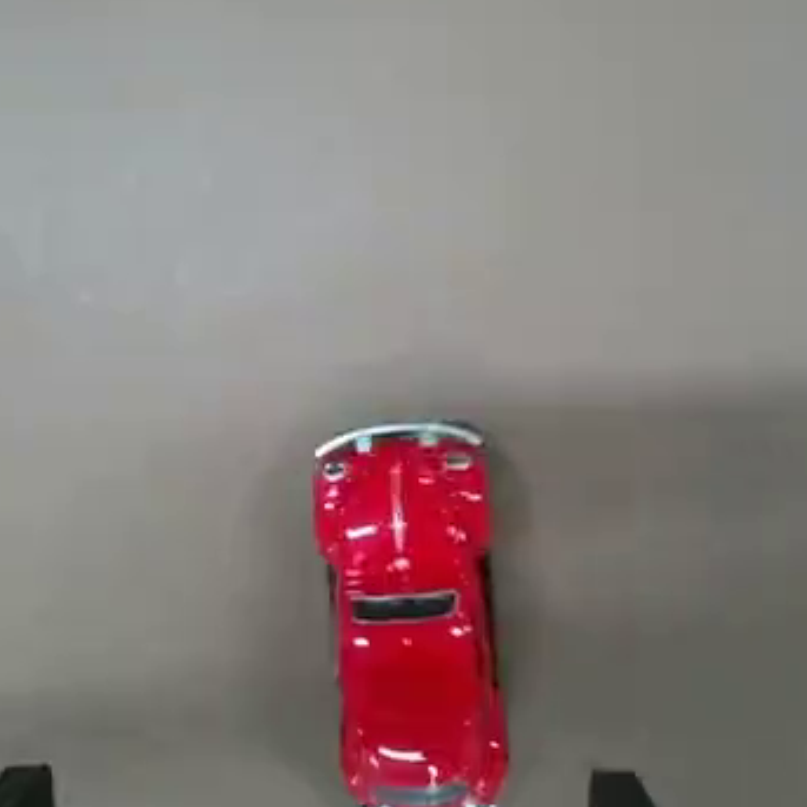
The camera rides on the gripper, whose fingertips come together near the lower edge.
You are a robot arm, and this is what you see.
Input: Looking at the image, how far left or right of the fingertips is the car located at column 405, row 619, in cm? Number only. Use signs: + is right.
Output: 1.4
